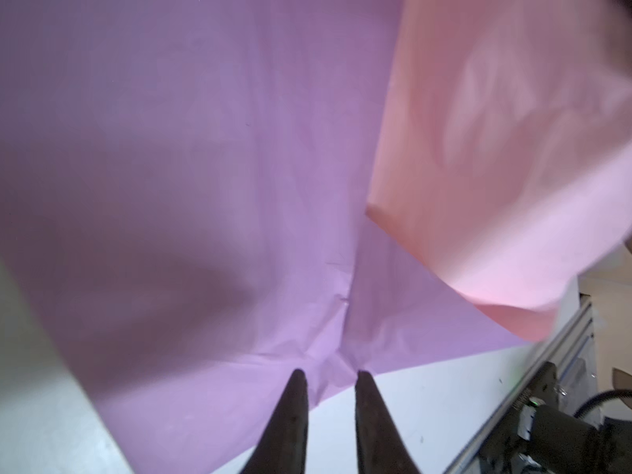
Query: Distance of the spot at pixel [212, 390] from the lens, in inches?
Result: 6 inches
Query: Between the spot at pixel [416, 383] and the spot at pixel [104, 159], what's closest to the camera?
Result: the spot at pixel [104, 159]
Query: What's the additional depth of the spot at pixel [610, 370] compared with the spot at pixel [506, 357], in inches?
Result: 7 inches
